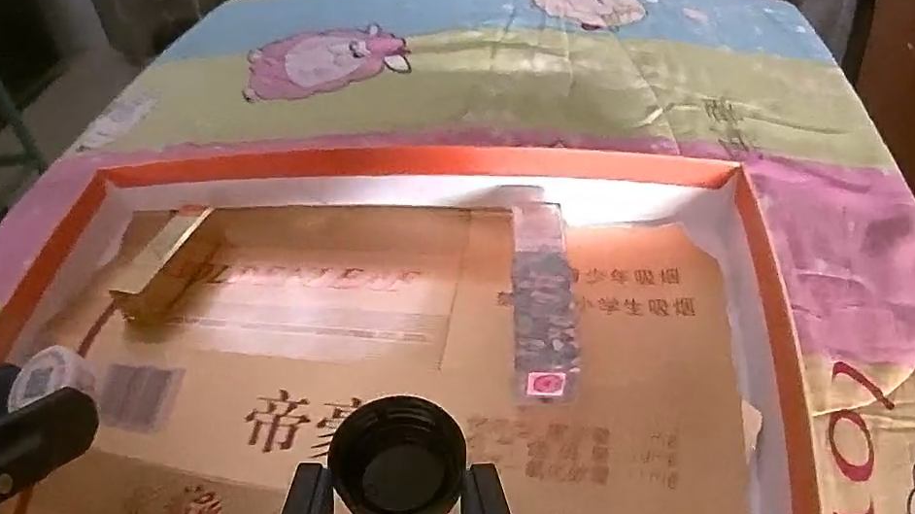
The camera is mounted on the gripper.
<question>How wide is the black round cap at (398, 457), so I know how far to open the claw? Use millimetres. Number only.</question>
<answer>29</answer>
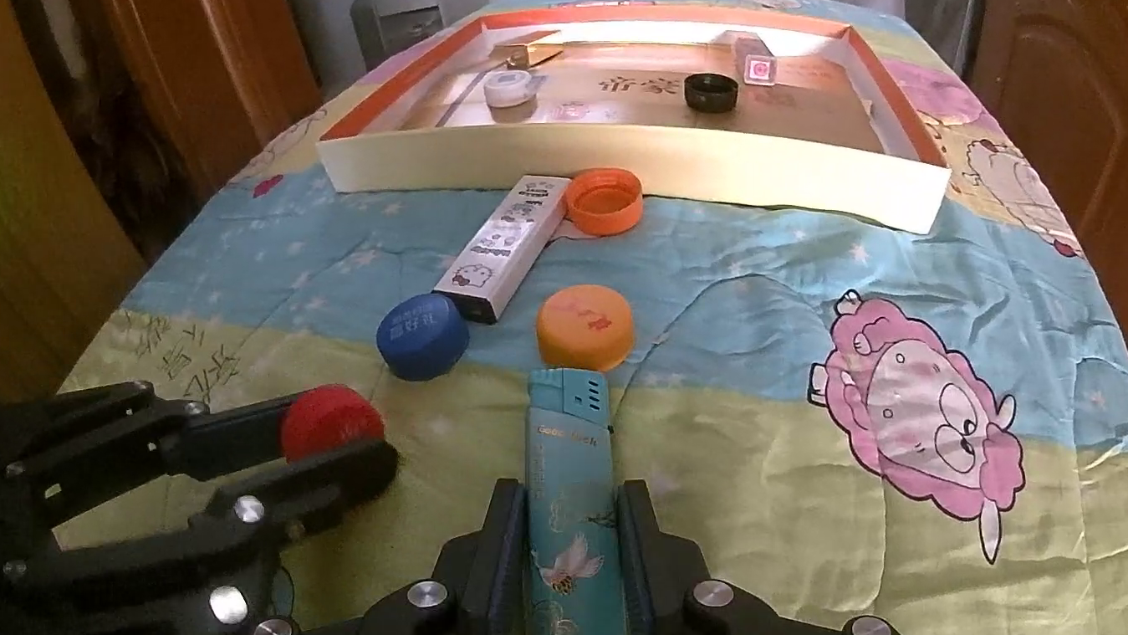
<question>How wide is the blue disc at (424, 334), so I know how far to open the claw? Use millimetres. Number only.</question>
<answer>29</answer>
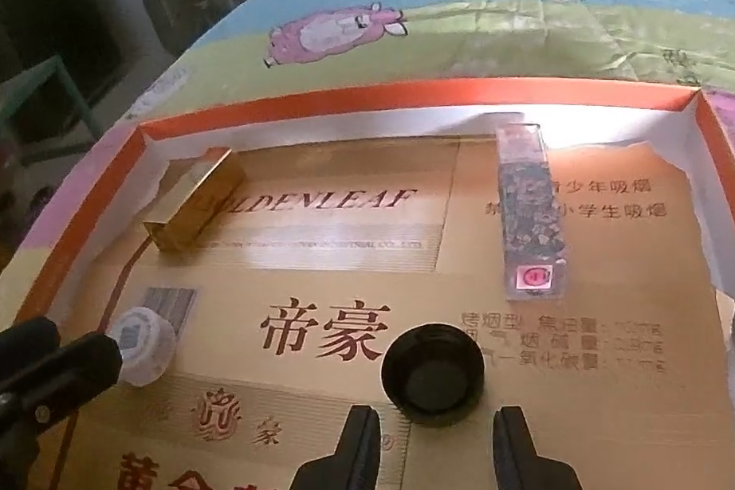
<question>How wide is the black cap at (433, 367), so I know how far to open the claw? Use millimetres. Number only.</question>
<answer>30</answer>
